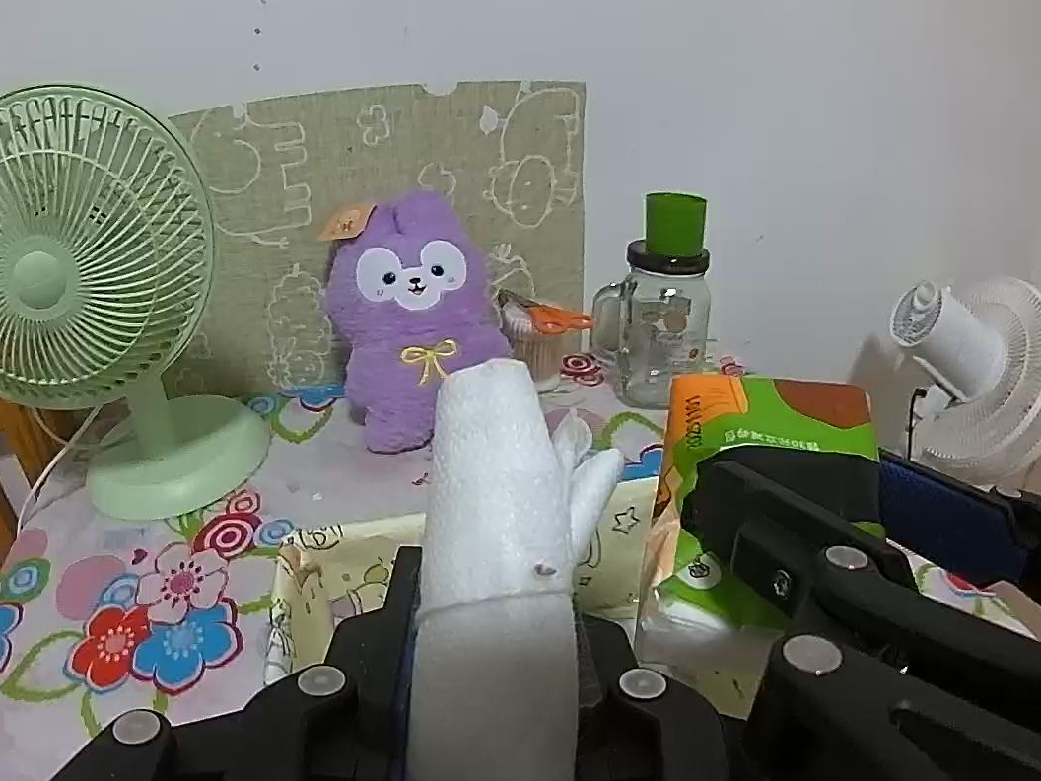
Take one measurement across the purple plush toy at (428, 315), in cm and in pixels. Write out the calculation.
True size ~ 12.1 cm
Edge pixels: (347, 340), (487, 297)
Size in pixels = sqrt((487 - 347)**2 + (340 - 297)**2) = 146 px
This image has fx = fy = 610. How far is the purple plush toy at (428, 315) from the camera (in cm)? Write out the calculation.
Depth = focal length * true size / size in pixels = 610 * 12.1 / 146 = 50.6 cm
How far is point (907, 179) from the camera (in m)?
0.630
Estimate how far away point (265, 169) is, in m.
0.494
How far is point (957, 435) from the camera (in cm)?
59.5
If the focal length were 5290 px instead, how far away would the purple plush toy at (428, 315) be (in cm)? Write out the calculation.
Depth = focal length * true size / size in pixels = 5290 * 12.1 / 146 = 438.4 cm
